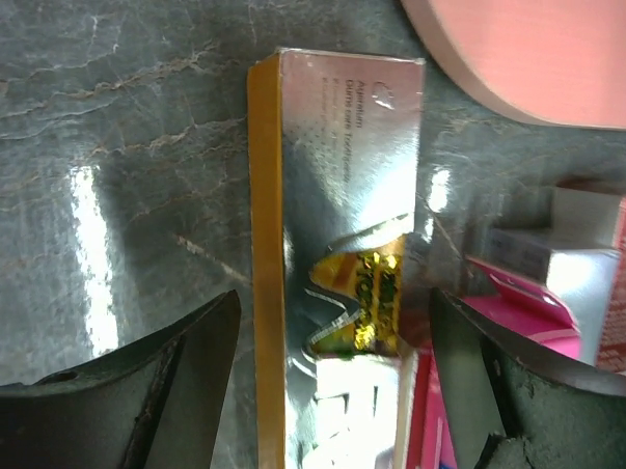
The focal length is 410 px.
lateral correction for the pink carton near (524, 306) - right
